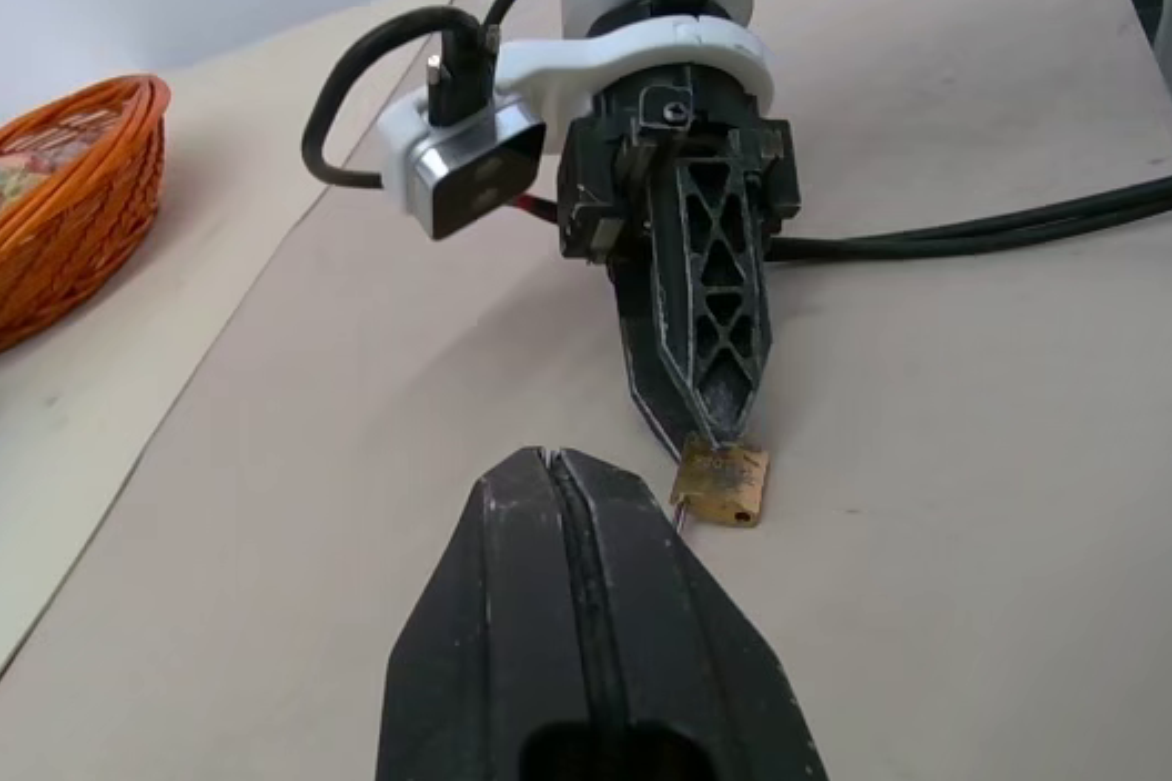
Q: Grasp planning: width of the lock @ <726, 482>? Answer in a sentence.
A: Edge to edge, the lock @ <726, 482> spans 2.2 centimeters.
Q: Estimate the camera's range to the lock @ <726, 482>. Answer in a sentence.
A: The z-distance from the camera to the lock @ <726, 482> is 22.5 centimeters.
